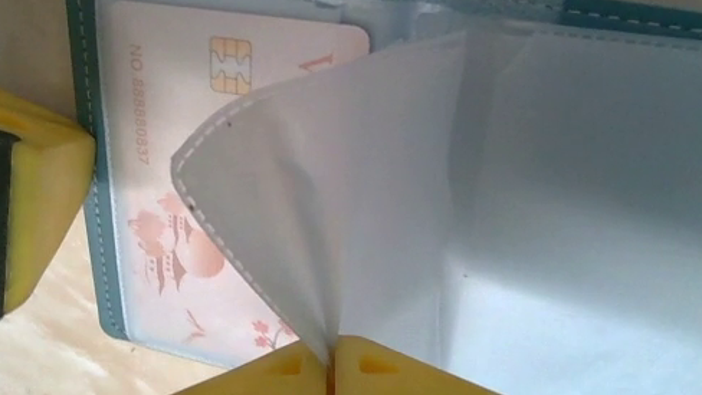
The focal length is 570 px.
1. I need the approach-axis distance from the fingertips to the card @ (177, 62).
around 0.050 meters
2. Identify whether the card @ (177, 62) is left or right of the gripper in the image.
left
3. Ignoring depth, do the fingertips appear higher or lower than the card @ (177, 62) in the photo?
lower
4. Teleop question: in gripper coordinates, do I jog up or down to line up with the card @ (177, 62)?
up
